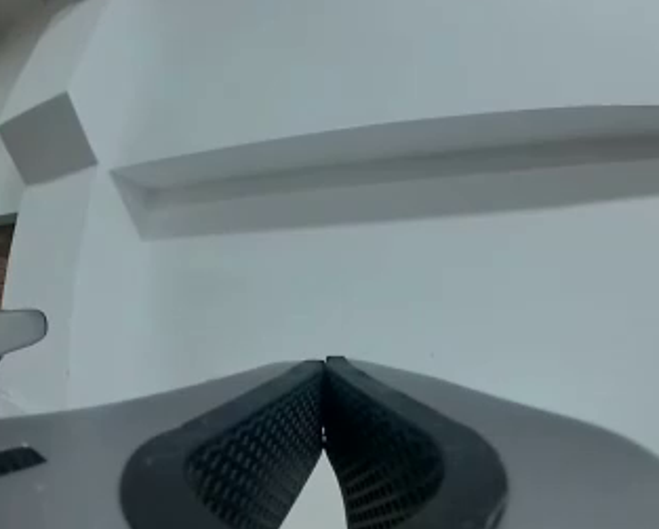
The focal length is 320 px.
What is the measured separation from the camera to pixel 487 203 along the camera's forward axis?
646mm

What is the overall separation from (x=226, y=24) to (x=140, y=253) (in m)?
0.69

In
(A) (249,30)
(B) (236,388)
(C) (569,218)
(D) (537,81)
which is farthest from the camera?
(A) (249,30)

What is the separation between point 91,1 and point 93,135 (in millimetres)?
538

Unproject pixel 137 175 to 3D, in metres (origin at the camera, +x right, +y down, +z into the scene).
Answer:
(-0.510, -0.218, 0.745)

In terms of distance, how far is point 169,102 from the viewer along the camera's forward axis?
27.23 inches

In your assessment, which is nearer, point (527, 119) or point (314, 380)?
point (314, 380)

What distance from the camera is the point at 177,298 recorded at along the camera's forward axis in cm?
77.3

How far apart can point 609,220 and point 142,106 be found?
3.922 feet

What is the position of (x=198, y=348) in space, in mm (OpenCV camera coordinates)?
(-308, 208, 739)

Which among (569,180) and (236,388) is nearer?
(236,388)

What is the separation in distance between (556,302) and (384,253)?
0.38 m

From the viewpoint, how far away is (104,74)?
643mm

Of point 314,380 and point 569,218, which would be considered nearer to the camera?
point 314,380

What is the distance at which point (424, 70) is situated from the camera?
55.5 centimetres

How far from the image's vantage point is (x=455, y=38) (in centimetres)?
55.1

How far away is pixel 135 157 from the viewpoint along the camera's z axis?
68.4 centimetres

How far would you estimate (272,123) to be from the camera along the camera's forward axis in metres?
0.61

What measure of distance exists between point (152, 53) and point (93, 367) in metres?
0.89

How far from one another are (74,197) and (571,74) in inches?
47.18

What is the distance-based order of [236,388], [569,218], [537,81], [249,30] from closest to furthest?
1. [236,388]
2. [537,81]
3. [569,218]
4. [249,30]

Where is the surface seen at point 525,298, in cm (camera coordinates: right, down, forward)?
(39.8, 8.1, 60.3)

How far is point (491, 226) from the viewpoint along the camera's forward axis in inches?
25.13
